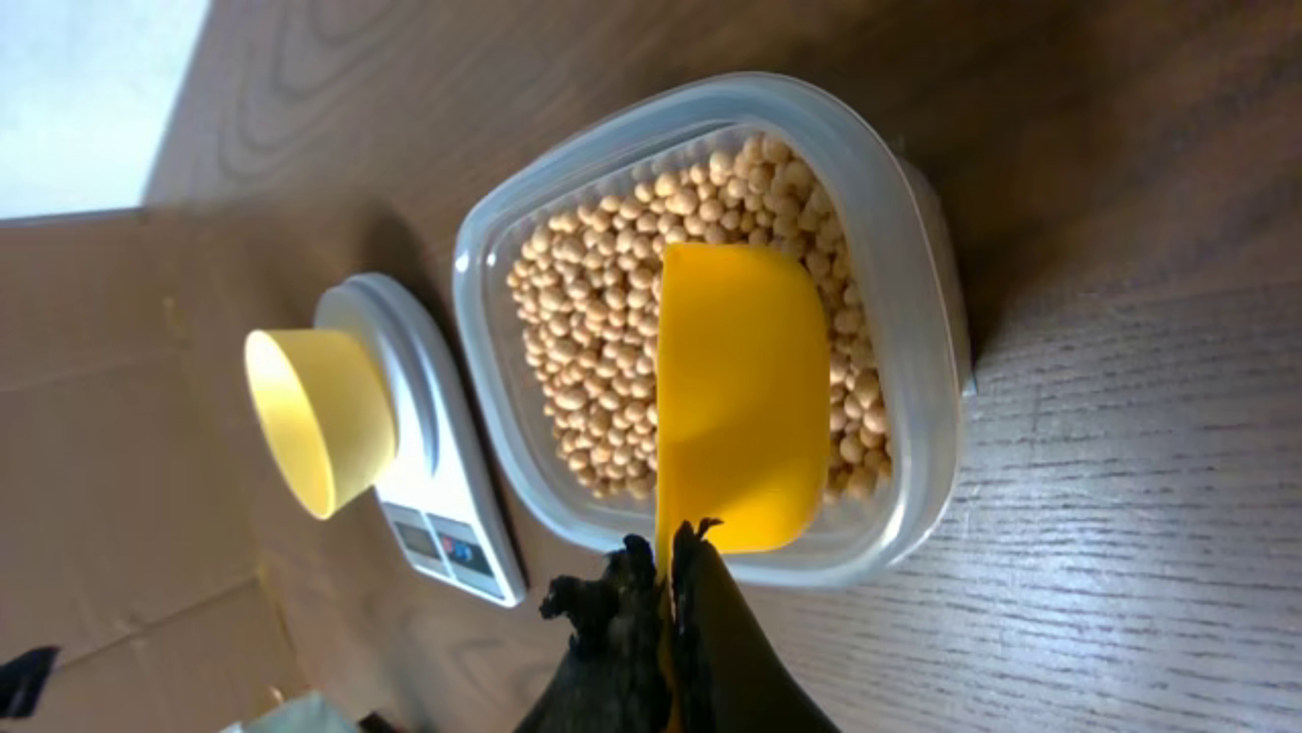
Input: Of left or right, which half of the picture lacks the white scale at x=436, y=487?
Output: right
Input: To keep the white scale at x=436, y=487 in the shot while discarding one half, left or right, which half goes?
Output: right
